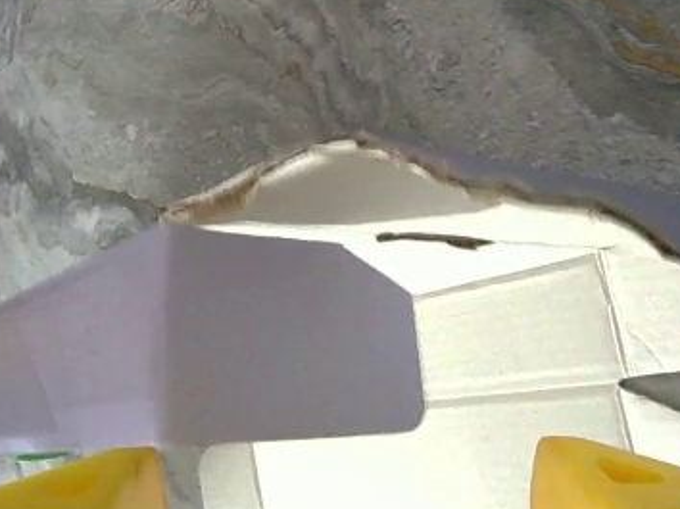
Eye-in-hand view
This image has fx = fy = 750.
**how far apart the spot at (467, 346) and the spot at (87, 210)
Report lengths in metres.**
around 0.306 meters

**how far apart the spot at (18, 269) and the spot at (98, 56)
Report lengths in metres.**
around 0.205 meters

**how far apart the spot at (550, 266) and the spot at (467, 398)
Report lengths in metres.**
around 0.058 meters

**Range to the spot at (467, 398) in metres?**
around 0.261 meters

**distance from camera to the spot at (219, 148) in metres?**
around 0.364 meters

